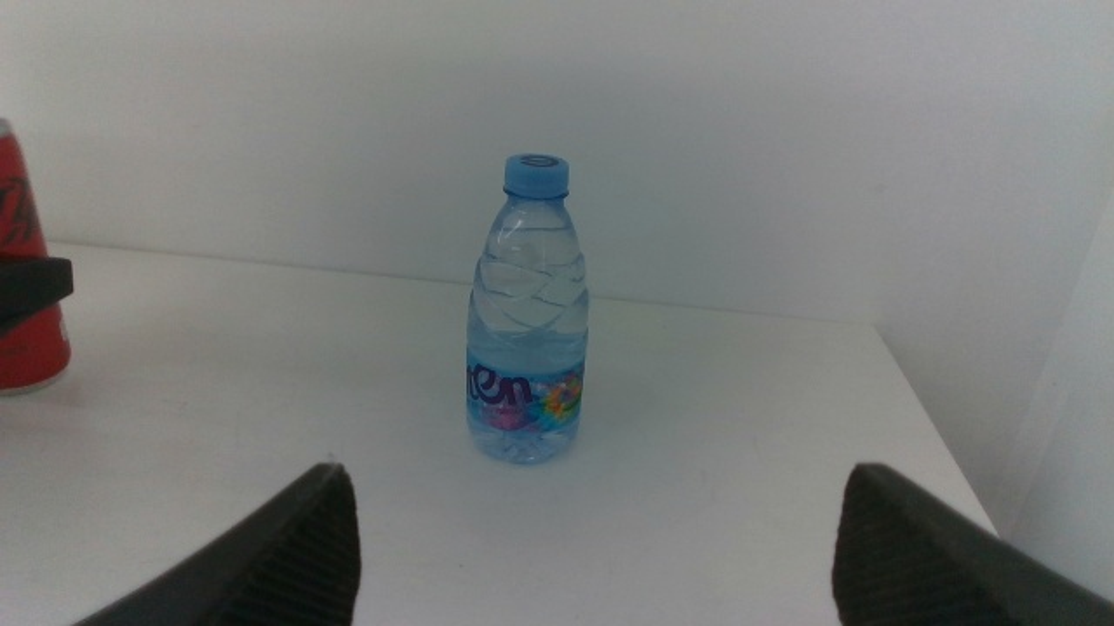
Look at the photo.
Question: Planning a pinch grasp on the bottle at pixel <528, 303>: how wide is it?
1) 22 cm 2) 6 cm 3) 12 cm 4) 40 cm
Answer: 2) 6 cm

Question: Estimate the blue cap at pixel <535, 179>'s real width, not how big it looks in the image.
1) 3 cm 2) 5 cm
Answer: 1) 3 cm

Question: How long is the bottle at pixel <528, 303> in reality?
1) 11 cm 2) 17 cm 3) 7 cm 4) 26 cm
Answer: 2) 17 cm

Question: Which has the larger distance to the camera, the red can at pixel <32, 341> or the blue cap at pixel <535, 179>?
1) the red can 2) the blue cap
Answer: 1) the red can

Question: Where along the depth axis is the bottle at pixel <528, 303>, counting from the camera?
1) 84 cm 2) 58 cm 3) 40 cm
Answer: 3) 40 cm

